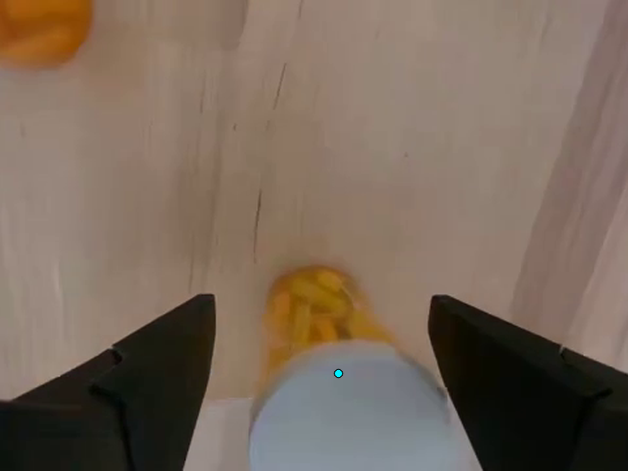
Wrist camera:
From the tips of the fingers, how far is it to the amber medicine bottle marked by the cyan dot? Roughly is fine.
~28 millimeters
